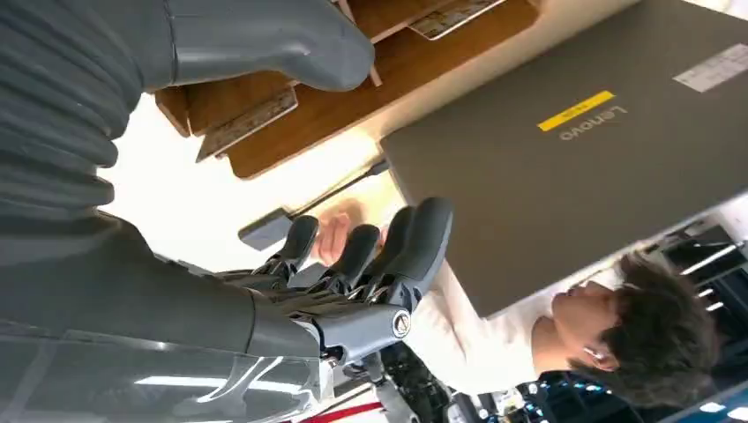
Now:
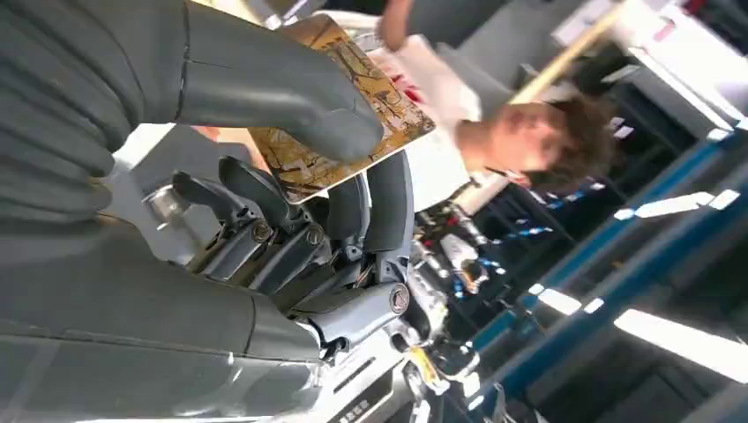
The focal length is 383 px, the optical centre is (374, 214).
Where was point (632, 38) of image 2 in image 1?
[740, 226]
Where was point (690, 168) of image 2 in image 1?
out of view
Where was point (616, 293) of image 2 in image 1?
out of view
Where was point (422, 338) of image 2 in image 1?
out of view
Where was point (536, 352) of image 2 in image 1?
out of view
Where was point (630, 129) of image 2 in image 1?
[725, 311]
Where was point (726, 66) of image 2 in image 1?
out of view
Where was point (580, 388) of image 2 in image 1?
out of view
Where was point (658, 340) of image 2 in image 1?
out of view
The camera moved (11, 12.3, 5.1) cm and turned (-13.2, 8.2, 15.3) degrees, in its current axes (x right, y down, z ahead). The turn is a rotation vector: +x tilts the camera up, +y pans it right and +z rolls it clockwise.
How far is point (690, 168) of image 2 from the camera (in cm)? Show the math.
Same point in image 1: out of view, so can't triangulate
Depth by eye ≈ 480.2 cm
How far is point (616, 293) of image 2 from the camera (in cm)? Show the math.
Same point in image 1: out of view, so can't triangulate
Depth by eye ≈ 359.1 cm
